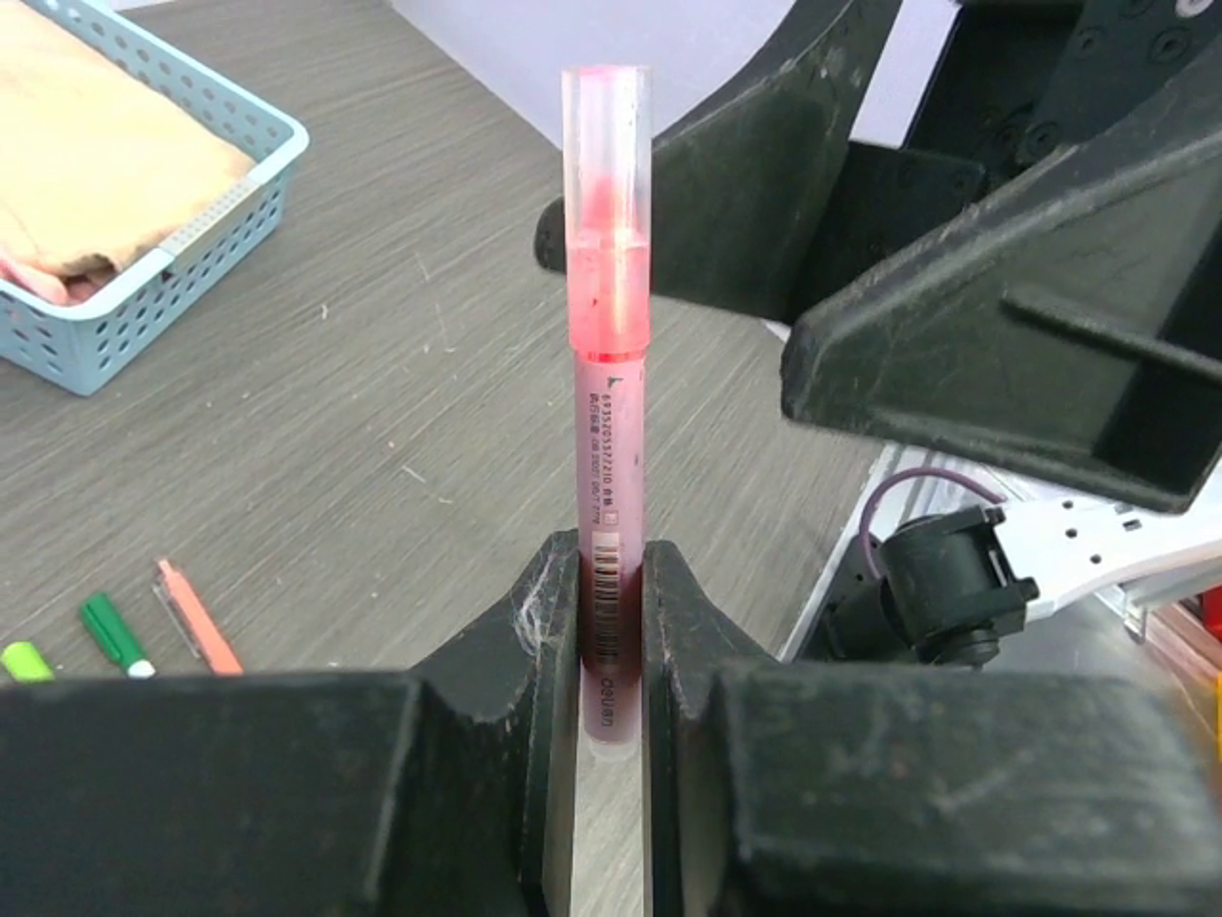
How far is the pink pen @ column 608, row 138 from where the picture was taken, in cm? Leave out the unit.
9.8
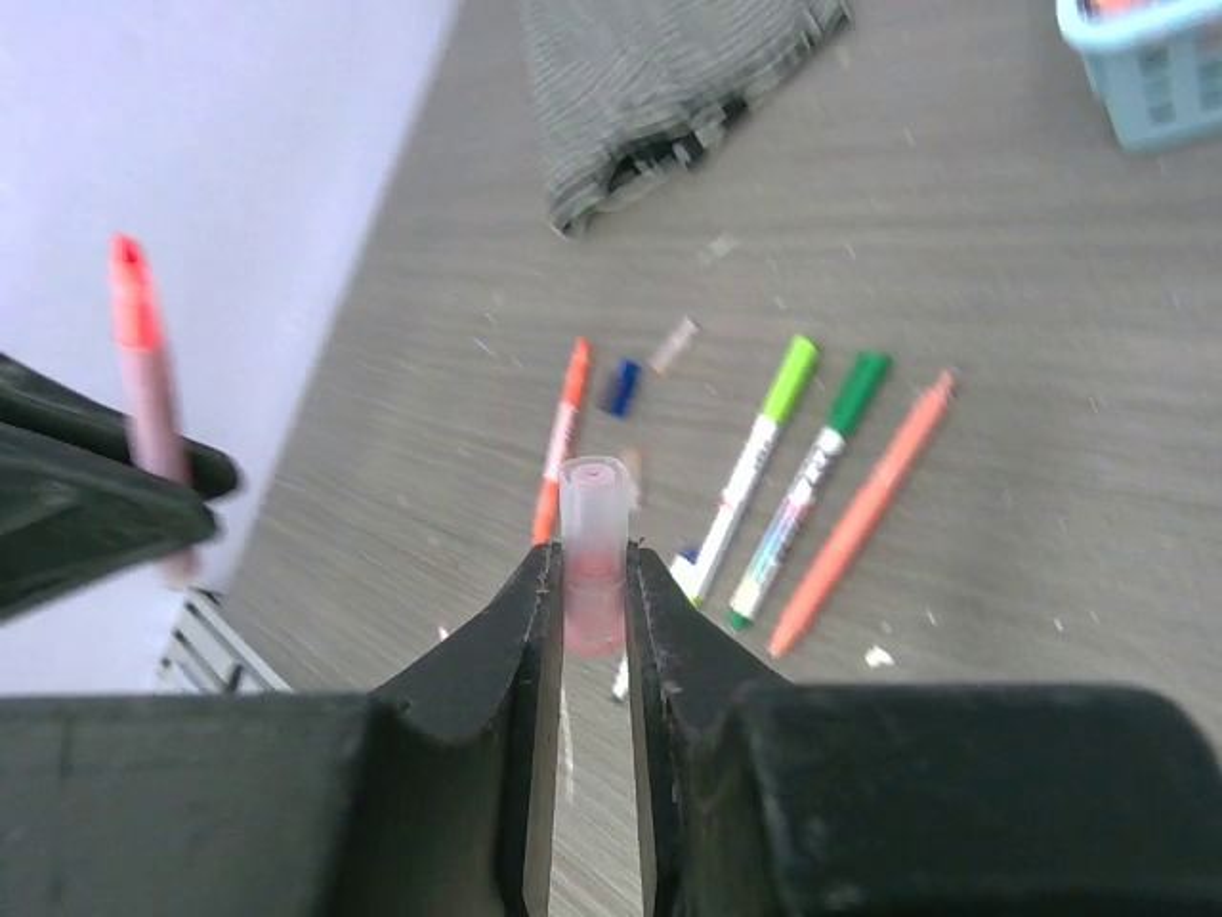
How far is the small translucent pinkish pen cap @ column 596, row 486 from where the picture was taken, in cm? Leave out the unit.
12.9
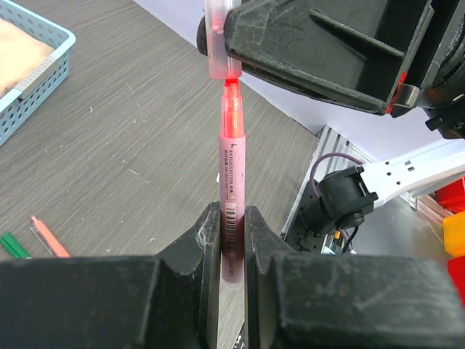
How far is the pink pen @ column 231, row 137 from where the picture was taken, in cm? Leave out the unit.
11.1
